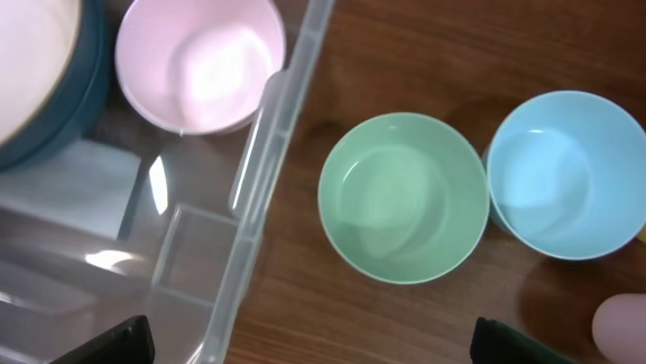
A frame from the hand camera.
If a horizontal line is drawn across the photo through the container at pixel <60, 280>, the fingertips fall below it.
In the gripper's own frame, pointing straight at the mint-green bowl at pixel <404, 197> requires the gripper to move down.
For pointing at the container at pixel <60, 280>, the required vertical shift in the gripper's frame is down.
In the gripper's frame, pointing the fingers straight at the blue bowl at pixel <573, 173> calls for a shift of 8.2in right and 1.3in down.
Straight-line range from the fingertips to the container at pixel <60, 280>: 11.5in.
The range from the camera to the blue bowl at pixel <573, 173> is 11.8in.
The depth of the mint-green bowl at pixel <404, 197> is 11.7in.
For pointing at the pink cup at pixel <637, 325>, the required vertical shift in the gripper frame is down.
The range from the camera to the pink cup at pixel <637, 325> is 9.7in.
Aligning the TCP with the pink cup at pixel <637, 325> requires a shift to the right.
